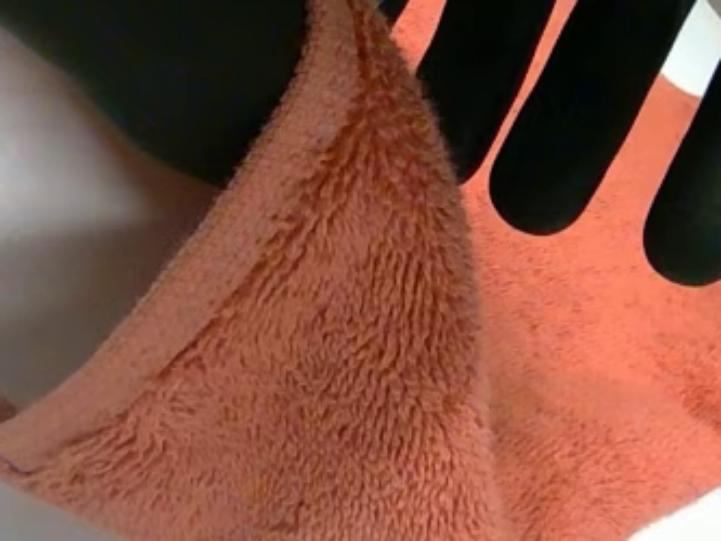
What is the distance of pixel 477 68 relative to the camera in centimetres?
13.6

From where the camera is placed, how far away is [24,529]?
0.137 m

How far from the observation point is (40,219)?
0.547ft

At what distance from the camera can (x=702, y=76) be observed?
0.504m

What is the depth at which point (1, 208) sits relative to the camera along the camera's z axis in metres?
0.164

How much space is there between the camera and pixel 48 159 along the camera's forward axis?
0.575ft

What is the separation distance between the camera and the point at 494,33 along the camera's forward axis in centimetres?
13.5
